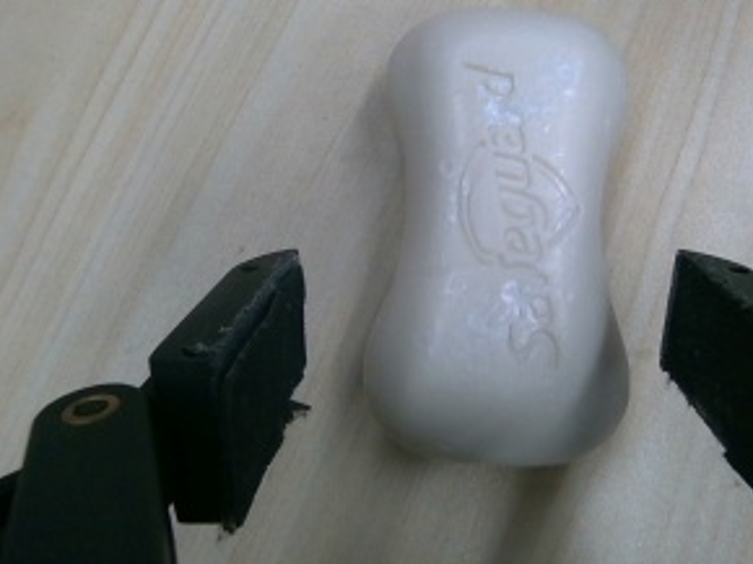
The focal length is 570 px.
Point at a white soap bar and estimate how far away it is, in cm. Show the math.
Position in the image: (497, 235)
Edges: (495, 11), (495, 463)
Apparent size = 463 - 11 = 452 px
True size ≈ 8.9 cm
Distance from the camera = focal length * true size / apparent size = 570 * 8.9 / 452 = 11.2 cm
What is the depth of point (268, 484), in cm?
12.7
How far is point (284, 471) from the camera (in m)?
0.127
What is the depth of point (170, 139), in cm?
14.1
